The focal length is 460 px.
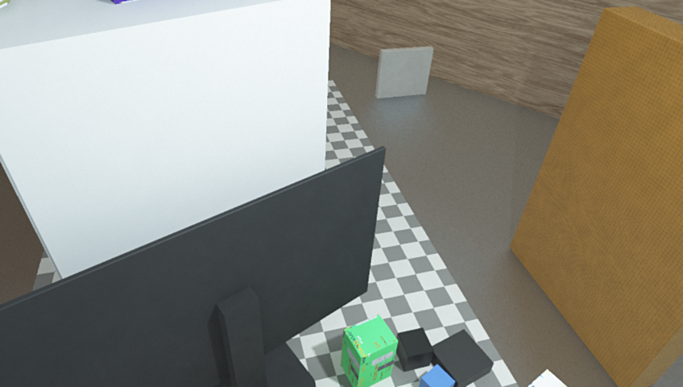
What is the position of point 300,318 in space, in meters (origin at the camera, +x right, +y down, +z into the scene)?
(-0.074, 0.227, 0.835)

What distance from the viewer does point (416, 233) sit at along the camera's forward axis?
120.8 cm

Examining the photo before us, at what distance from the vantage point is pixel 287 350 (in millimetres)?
911

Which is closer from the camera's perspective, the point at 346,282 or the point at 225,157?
the point at 225,157

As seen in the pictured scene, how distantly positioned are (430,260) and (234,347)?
0.582m

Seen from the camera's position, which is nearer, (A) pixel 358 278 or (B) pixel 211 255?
(B) pixel 211 255

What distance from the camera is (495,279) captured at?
7.010 ft

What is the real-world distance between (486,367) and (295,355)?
1.216 feet

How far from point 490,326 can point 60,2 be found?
1.858m

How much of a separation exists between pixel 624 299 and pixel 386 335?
126.7cm

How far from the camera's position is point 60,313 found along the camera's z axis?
505 mm

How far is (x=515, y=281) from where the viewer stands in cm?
213.1

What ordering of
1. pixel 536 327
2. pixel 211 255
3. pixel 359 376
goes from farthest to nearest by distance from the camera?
1. pixel 536 327
2. pixel 359 376
3. pixel 211 255

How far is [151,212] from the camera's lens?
2.099 ft

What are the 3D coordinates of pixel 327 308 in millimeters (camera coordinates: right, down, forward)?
(-27, 220, 878)

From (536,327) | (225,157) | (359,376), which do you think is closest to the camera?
(225,157)

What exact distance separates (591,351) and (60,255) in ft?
6.388

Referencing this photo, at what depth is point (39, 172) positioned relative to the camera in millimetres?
515

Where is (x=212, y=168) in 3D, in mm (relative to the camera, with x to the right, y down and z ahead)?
(-188, -36, 667)

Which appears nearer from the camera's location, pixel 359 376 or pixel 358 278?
pixel 359 376

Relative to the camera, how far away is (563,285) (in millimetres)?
1958

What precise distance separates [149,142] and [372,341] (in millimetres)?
498

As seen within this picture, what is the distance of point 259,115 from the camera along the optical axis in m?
0.672
